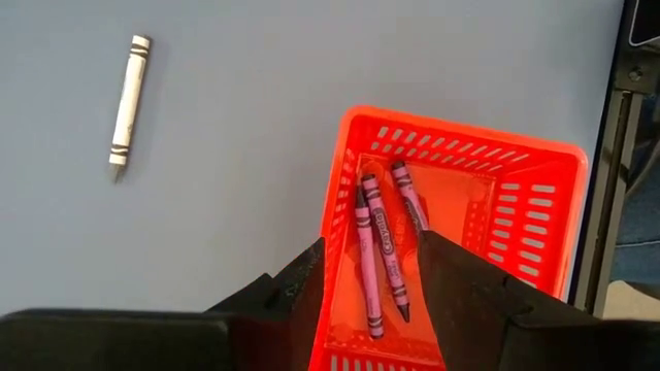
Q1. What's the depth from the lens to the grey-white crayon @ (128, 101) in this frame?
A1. 19.7 centimetres

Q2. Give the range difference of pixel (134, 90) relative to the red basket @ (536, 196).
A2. 2.9 centimetres

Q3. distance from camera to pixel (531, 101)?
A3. 20.8 centimetres

